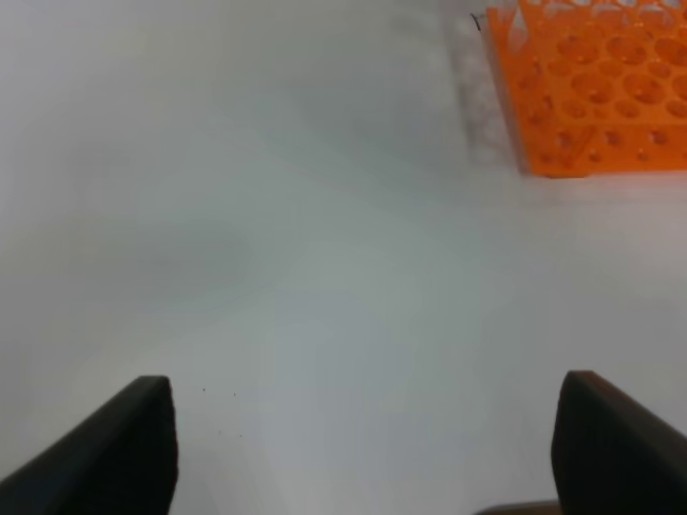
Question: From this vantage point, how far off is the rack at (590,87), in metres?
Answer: 0.423

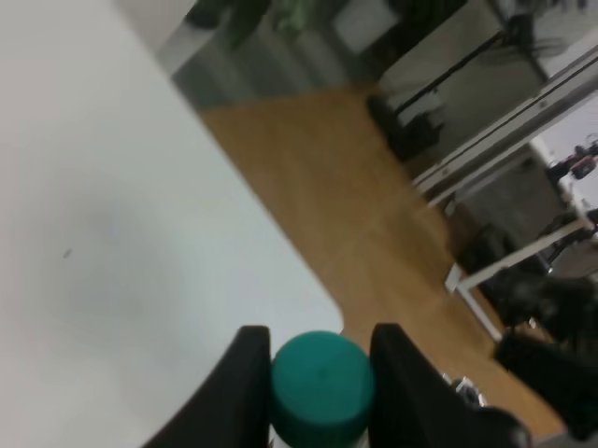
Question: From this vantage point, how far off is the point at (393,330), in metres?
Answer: 0.115

